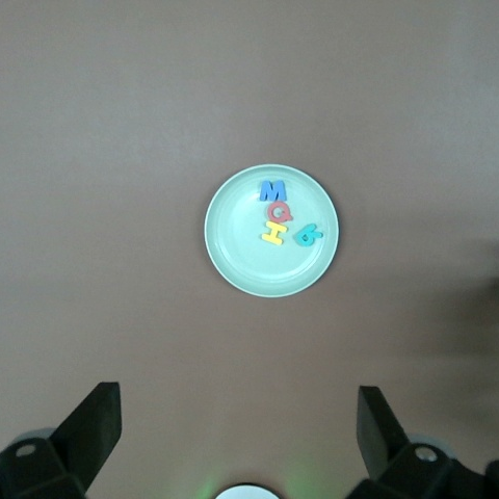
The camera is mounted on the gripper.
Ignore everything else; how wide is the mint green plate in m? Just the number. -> 0.199
